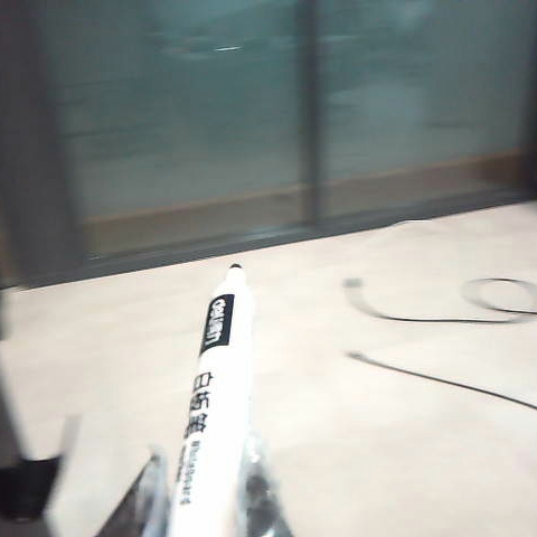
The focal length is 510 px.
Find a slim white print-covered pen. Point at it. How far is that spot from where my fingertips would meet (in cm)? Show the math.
Where the fingertips would meet: pixel (202, 464), depth ≈ 9.6 cm
Slim white print-covered pen: pixel (203, 511), depth ≈ 8.9 cm
Forward = object depth − fingertip depth = 8.9 − 9.6 = -0.7 cm
Right of the fingertips ≈ 0.1 cm
Down from the fingertips ≈ 0.6 cm
Straight-line distance = √(forward² + right² + down²) = √((-0.7)² + 0.1² + 0.6²) = 0.9 cm
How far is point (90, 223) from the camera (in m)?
2.108
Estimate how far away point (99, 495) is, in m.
1.170
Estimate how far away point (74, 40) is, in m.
1.822
